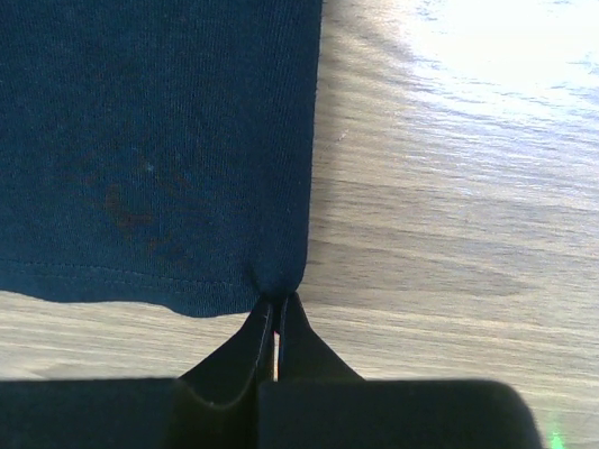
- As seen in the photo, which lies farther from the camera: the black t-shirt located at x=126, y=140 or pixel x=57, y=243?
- pixel x=57, y=243
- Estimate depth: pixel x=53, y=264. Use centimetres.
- 14.7 centimeters
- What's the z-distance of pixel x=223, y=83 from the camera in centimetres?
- 10.3 centimeters
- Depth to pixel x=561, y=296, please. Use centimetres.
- 13.8 centimeters
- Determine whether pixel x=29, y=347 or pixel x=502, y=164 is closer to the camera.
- pixel x=502, y=164
